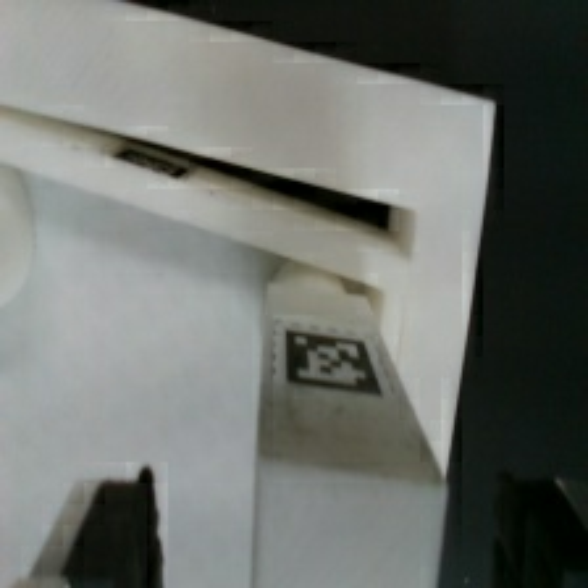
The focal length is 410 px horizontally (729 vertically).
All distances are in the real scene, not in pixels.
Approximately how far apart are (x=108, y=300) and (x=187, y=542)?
0.06m

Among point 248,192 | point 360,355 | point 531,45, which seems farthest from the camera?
point 531,45

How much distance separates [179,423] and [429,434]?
0.09 m

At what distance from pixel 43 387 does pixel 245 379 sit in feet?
0.24

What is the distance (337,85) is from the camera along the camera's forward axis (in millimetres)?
119

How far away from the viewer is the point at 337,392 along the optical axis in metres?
0.09

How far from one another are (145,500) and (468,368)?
12.5cm

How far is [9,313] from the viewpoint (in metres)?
0.15

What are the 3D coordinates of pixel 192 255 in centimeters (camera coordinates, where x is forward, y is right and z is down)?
(15.0, -3.8, -0.7)

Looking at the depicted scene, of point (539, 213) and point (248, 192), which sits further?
point (539, 213)

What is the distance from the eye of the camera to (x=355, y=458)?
69 mm

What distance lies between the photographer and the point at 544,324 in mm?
160

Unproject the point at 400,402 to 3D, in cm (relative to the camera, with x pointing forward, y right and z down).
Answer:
(8.5, 2.1, 1.3)

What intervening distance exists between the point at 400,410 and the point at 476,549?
0.11m

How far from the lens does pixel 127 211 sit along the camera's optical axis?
0.15 meters

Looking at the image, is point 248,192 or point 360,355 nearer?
point 360,355

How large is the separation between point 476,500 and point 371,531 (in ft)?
0.40

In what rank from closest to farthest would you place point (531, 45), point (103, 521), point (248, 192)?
point (103, 521) → point (248, 192) → point (531, 45)

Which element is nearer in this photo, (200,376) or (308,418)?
(308,418)

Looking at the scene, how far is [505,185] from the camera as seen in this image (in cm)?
15.2

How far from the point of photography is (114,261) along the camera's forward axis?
0.15 m

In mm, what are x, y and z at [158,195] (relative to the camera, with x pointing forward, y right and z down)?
(121, -41, -15)

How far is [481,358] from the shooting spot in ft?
0.53
